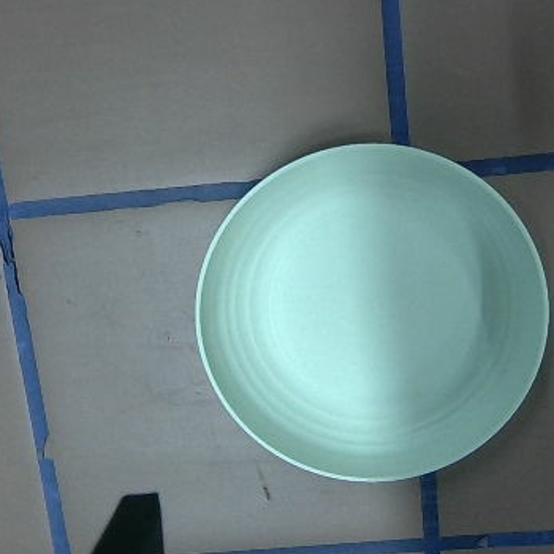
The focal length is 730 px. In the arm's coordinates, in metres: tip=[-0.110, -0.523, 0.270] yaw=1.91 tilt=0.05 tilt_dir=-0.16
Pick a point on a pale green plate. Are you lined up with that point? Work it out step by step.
Pale green plate: pixel (374, 296)
Spot straight below the gripper: (359, 271)
Offset right in the picture ≈ 0.008 m
Offset up in the picture ≈ -0.016 m
Picture right, in the arm's axes = (cos(yaw), sin(yaw)) = (cos(1.91), sin(1.91)) = (-0.333, 0.943)
Picture up, in the arm's axes = (-sin(yaw), cos(yaw)) = (-0.943, -0.333)
Move = offset right * picture right + offset up * picture up = 0.008 * (-0.333, 0.943) + (-0.016) * (-0.943, -0.333) = (0.012, 0.013) m
Goal = tip + move = (-0.110, -0.523) + (0.012, 0.013) = (-0.098, -0.510) m
Distance to move = sqrt(0.012^2 + 0.013^2) = 0.018 m
Lined up (within 0.02 m)? 0.018 < 0.02, so yes
